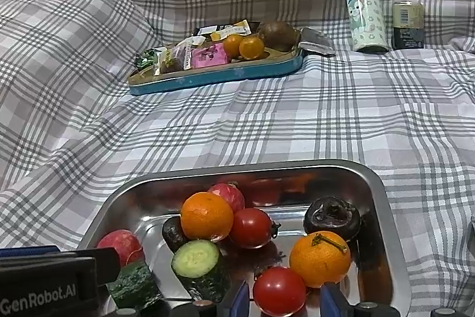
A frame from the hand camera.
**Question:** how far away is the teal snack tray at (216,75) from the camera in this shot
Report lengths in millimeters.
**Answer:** 517 mm from the camera.

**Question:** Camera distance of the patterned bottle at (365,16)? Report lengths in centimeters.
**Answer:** About 54.3 cm from the camera.

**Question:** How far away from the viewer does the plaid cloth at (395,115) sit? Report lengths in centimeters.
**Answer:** Roughly 38.0 cm.

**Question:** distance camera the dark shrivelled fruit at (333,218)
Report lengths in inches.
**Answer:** 10.6 in, roughly.

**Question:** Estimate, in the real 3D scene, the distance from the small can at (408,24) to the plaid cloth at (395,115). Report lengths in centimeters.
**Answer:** Roughly 27.9 cm in a straight line.

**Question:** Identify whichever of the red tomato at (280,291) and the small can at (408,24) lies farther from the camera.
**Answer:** Probably the small can.

